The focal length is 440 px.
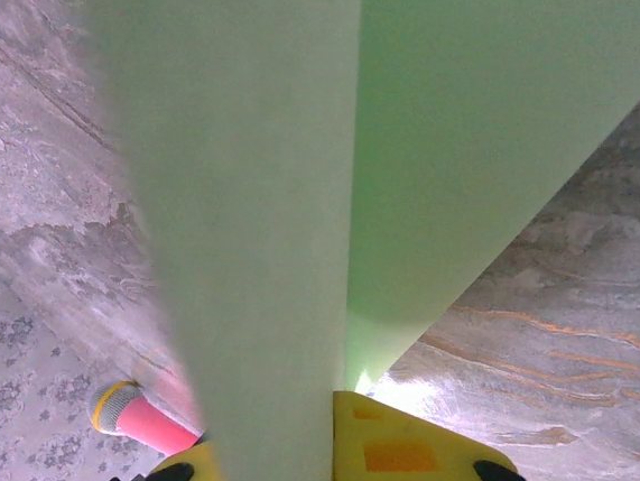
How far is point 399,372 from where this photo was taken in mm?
131

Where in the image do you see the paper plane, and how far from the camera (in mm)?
(418,127), 72 mm

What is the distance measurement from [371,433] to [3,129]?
21.3 cm

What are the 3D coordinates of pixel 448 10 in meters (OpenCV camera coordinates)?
(0.018, -0.032, 0.061)

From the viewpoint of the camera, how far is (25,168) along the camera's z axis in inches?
8.59

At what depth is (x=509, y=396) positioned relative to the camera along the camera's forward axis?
107 mm

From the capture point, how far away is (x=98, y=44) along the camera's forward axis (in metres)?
0.116

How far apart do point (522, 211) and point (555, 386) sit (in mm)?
48

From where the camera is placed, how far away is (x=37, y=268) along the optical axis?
36.7cm

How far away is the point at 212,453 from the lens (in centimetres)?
6.5

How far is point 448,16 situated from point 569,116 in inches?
0.86

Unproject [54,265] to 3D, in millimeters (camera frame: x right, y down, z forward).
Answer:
(-194, 18, 322)

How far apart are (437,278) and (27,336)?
684 millimetres

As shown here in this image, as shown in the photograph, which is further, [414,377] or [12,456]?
[12,456]

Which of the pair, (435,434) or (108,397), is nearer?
(435,434)

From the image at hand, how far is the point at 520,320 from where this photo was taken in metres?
0.089

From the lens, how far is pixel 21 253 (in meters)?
0.366

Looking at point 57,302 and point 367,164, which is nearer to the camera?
point 367,164
